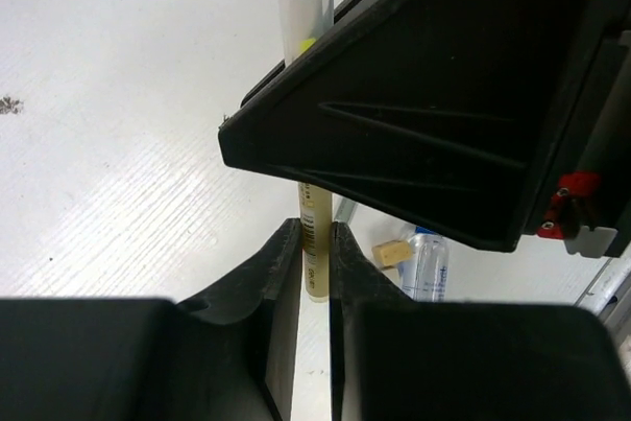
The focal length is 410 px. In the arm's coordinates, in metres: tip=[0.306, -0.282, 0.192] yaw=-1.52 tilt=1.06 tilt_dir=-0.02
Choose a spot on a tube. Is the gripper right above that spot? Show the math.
Tube: pixel (305, 3)
Going straight down, the gripper lands at: (314, 229)
Offset right in the picture ≈ -0.009 m
Offset up in the picture ≈ 0.044 m
Picture right, in the arm's axes = (cos(yaw), sin(yaw)) = (cos(-1.52), sin(-1.52)) = (0.051, -0.999)
Picture up, in the arm's axes = (-sin(yaw), cos(yaw)) = (0.999, 0.051)
Move = offset right × picture right + offset up × picture up = -0.009 × (0.051, -0.999) + 0.044 × (0.999, 0.051) = (0.043, 0.011) m
Target = tip + move = (0.306, -0.282) + (0.043, 0.011) = (0.349, -0.271) m
Distance to move = √(0.043² + 0.011²) = 0.044 m
Lined up (within 0.02 m)? 0.044 ≥ 0.02, so no
